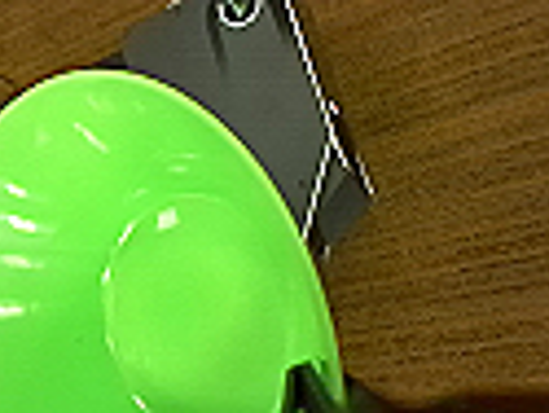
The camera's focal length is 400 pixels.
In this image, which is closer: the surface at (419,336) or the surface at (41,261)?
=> The surface at (41,261), I think.
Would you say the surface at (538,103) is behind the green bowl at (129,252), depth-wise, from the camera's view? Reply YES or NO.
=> YES
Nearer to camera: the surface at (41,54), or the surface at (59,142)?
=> The surface at (59,142) is nearer.
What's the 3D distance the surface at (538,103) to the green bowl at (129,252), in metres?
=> It comes to 0.700 meters.
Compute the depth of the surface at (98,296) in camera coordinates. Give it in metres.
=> It's about 0.180 meters away.
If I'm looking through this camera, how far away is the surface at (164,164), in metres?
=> I'd estimate 0.169 meters.
